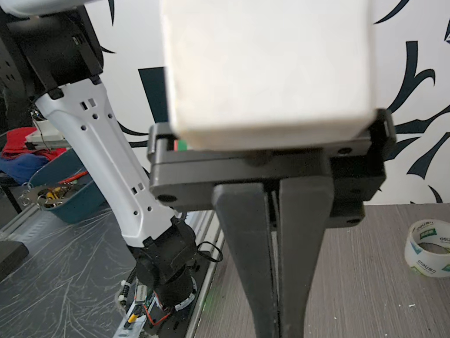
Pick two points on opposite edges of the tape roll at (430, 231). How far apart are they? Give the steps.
Physical size ≈ 10.0 cm
Edge pixels: (428, 276), (442, 221)
Size in the image = √((442 − 428)² + (276 − 221)²) = 57 px
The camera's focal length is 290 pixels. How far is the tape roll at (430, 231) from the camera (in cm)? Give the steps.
Distance from the camera = focal length × physical size / size in the image = 290 × 10.0 / 57 = 50.9 cm
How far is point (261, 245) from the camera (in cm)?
10.7
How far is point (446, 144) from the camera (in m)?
0.624
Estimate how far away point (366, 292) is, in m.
0.477
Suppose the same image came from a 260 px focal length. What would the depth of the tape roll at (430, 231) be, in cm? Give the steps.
Distance from the camera = focal length × physical size / size in the image = 260 × 10.0 / 57 = 45.6 cm
